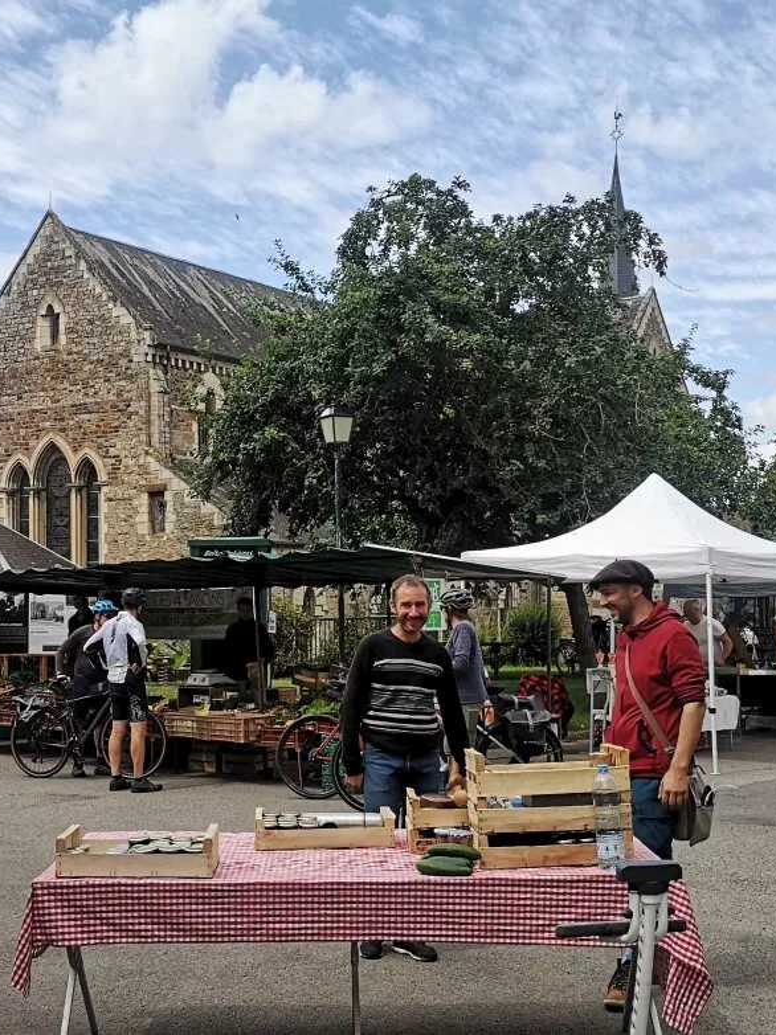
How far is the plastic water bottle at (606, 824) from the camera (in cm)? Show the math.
Edges: (605, 763), (611, 869)
Physical span ≈ 34.1 cm
Apparent span = √((611 − 605)² + (869 − 763)²) = 106 px
Focal length ≈ 1420 px
Distance = focal length × physical span ÷ apparent span = 1420 × 34.1 ÷ 106 = 456.8 cm
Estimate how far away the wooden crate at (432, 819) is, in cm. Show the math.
Edges: (406, 822), (470, 822)
Physical span ≈ 22.6 cm
Apparent span = 470 − 406 = 64 px
Distance = focal length × physical span ÷ apparent span = 1420 × 22.6 ÷ 64 = 501.4 cm
